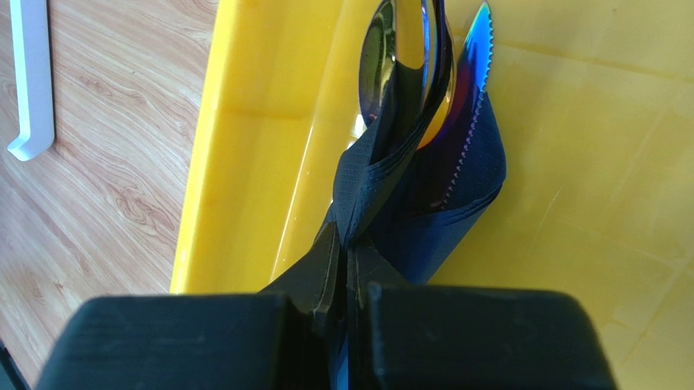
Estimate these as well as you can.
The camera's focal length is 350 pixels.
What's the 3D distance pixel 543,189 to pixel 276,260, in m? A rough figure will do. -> About 0.14 meters
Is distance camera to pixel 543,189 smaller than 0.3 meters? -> Yes
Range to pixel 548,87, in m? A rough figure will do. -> About 0.13 meters
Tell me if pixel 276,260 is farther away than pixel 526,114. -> Yes
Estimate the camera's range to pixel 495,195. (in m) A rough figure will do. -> About 0.14 meters
